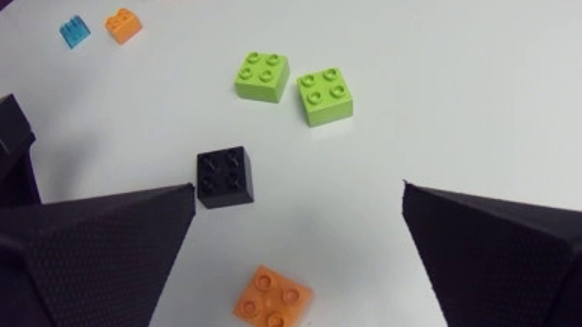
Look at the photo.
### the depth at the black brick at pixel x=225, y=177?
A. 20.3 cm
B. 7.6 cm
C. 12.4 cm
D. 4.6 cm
A. 20.3 cm

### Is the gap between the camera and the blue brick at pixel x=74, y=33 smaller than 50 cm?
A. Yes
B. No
A. Yes

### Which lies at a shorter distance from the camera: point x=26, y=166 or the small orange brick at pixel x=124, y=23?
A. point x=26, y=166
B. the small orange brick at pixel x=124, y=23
A. point x=26, y=166

